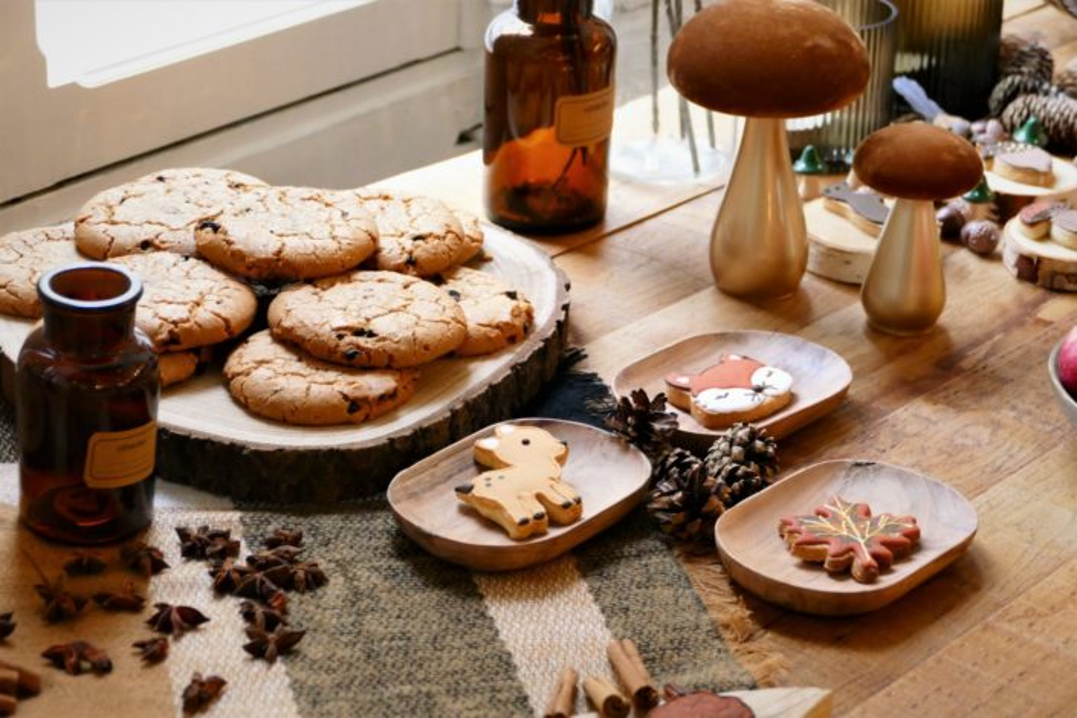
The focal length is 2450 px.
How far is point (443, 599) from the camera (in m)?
1.189
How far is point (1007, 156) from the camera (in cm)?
161.5
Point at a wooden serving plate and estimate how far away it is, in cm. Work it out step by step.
Pixel: (859, 486)
Edge pixels: (718, 553), (975, 517)
Span in pixels = √((975 − 718)² + (553 − 517)²) = 260 px
Actual span ≈ 13.0 cm
Depth = focal length × actual span ÷ span in pixels = 2450 × 13.0 ÷ 260 = 122.5 cm
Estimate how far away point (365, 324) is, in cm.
129.2
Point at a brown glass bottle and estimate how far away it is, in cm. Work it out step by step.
Pixel: (86, 410)
Edge pixels: (86, 541), (89, 263)
Span in pixels = √((89 − 86)² + (541 − 263)²) = 278 px
Actual span ≈ 13.3 cm
Depth = focal length × actual span ÷ span in pixels = 2450 × 13.3 ÷ 278 = 117.2 cm
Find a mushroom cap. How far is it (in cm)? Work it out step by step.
Pixel: (917, 162)
Edge pixels: (853, 156), (983, 168)
Span in pixels = √((983 − 853)² + (168 − 156)²) = 131 px
Actual span ≈ 7.3 cm
Depth = focal length × actual span ÷ span in pixels = 2450 × 7.3 ÷ 131 = 136.5 cm
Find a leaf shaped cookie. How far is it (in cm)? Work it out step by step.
Pixel: (850, 538)
Edge pixels: (778, 532), (915, 543)
Span in pixels = √((915 − 778)² + (543 − 532)²) = 137 px
Actual span ≈ 6.8 cm
Depth = focal length × actual span ÷ span in pixels = 2450 × 6.8 ÷ 137 = 121.6 cm
